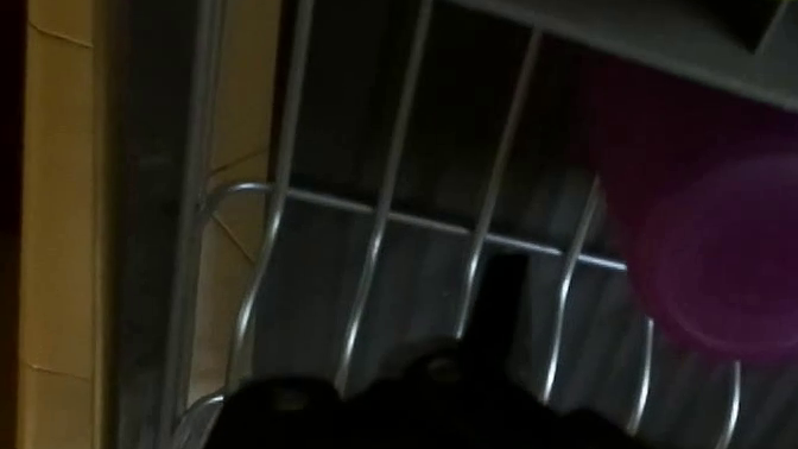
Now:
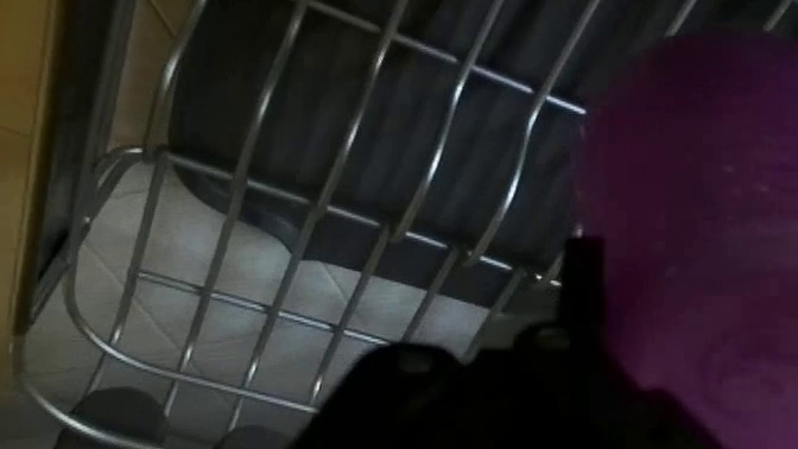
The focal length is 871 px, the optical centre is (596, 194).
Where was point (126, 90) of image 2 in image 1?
[202, 334]
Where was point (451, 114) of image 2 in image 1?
[562, 309]
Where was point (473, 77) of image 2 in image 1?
[579, 267]
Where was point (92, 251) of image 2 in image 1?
out of view
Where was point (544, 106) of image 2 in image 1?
hidden
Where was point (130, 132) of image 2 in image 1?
[211, 377]
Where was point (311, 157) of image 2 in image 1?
hidden
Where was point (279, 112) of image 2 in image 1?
[369, 334]
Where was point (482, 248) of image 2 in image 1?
hidden
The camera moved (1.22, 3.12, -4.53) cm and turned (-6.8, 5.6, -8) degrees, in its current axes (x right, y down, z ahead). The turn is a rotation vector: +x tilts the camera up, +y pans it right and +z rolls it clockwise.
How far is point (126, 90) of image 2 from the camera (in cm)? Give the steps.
Same point in image 1: (202, 334)
Lens distortion: small
With the camera's turn undone = (202, 334) rotated by (6.8, -5.6, 8) degrees = (89, 170)
Parallax in y = 170 − 90 = 80 px
Pixels from centre = 170 − 194 = -24 px
Depth = (focal length × move down − pixels from centre × move ahead) / parallax = (871 × 3.12 − (-24) × (-4.53)) / 80 = (2717.52 − 108.72) / 80 = 2608.8 / 80 = 32.6 cm
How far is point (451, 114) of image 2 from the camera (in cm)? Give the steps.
Same point in image 1: (562, 309)
Lens distortion: small
With the camera's turn undone = (562, 309) rotated by (6.8, -5.6, 8) degrees = (468, 194)
Parallax in y = 194 − 114 = 80 px
Pixels from centre = 194 − 194 = 0 px
Depth = (focal length × move down − pixels from centre × move ahead) / parallax = (871 × 3.12 − 0 × (-4.53)) / 80 = (2717.52 − 0) / 80 = 2717.52 / 80 = 34.0 cm
